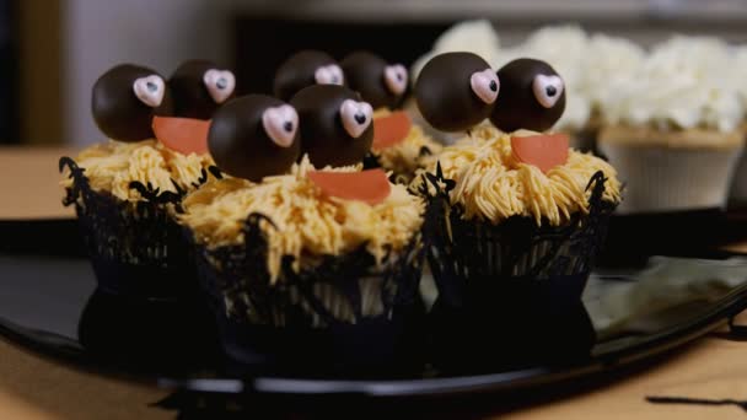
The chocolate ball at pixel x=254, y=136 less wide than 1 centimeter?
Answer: No
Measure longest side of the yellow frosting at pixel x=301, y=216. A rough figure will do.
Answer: About 7 centimeters
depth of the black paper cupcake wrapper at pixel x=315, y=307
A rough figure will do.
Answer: About 45 centimeters
